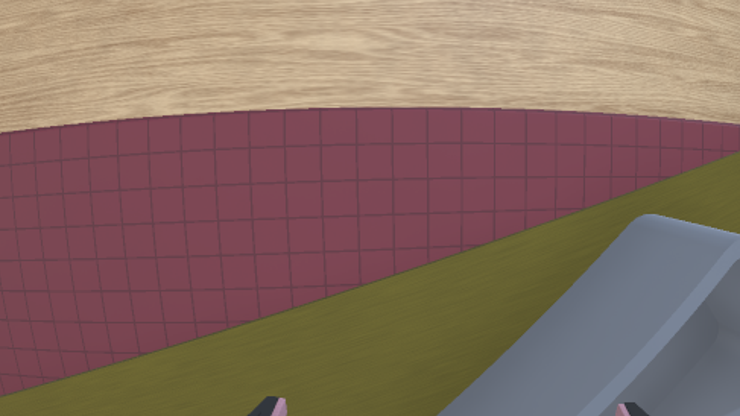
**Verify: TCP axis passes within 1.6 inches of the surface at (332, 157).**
No

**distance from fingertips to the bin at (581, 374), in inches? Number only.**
2.0

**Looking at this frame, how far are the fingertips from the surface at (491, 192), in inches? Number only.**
3.8

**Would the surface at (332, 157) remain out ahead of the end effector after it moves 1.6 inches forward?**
Yes

